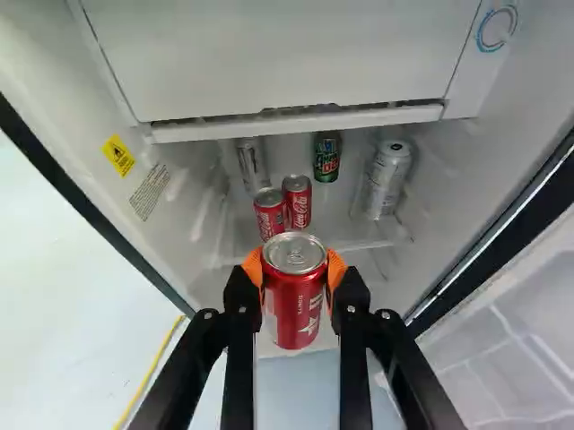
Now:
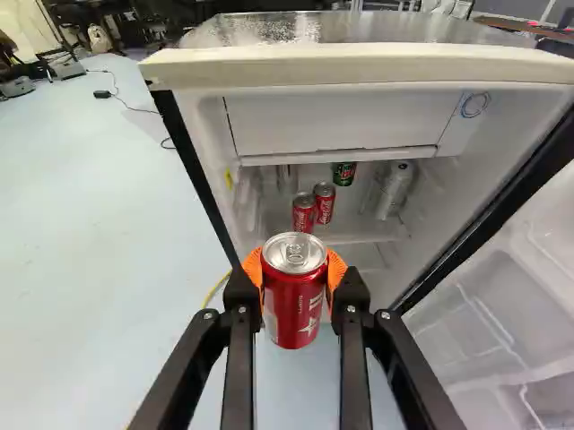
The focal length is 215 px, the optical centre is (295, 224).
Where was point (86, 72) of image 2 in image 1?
hidden
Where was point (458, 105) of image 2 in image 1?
[473, 28]
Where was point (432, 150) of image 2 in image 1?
[437, 110]
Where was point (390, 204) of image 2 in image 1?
[384, 199]
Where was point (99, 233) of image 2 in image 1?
[56, 254]
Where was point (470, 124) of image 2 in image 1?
[489, 64]
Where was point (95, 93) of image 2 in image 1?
hidden
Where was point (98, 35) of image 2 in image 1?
hidden
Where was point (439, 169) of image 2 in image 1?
[446, 142]
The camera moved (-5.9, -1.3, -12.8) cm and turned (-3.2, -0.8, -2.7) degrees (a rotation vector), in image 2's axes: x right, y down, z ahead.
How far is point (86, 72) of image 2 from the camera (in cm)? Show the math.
Same point in image 1: hidden, so can't triangulate
Depth by eye ≈ 304.4 cm
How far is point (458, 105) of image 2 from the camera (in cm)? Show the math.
Same point in image 1: (473, 28)
Lens distortion: too large to triangulate
Depth by eye ≈ 30.5 cm
